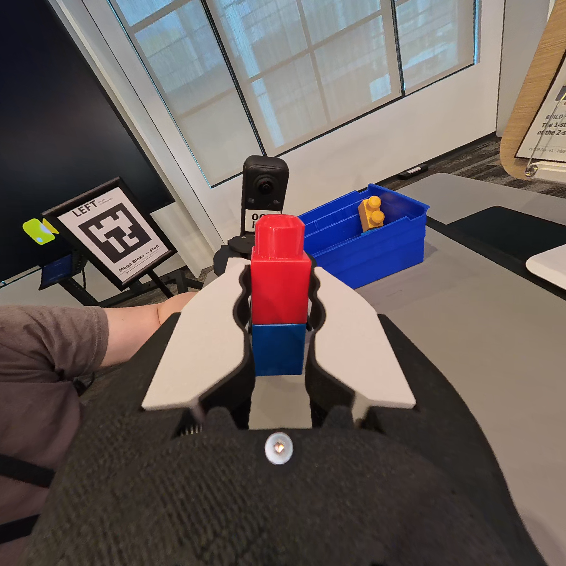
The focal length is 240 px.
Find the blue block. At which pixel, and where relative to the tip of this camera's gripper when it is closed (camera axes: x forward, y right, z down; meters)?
(277,349), offset (-0.007, -0.002, 0.045)

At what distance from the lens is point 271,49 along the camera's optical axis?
7.183 feet

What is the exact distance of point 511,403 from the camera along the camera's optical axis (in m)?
0.22

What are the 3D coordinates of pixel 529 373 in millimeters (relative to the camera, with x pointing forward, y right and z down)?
(233, 241, 89)

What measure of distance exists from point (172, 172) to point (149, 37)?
1.10 m

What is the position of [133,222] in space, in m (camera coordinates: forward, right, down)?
(0.844, -0.532, -0.214)

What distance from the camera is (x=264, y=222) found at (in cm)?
12.3

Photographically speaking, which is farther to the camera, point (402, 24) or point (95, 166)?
point (402, 24)

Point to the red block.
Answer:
(278, 284)

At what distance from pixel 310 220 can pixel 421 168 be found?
8.956 ft

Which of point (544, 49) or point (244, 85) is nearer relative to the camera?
point (544, 49)

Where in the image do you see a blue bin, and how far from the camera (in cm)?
(367,254), 38.5 cm

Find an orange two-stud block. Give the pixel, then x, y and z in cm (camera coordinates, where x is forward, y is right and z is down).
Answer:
(372,212), at (50.5, 19.0, -14.9)

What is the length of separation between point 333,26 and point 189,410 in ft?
10.45

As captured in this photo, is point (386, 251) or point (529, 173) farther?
point (386, 251)

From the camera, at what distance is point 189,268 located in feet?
9.86

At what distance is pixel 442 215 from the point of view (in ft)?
1.65

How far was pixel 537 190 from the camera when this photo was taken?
5.237 ft

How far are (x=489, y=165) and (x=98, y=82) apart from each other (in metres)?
2.92

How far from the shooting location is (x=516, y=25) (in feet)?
6.81

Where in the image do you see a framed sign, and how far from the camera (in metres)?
[113, 233], 0.814 metres

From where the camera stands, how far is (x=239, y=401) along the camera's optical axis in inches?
3.00
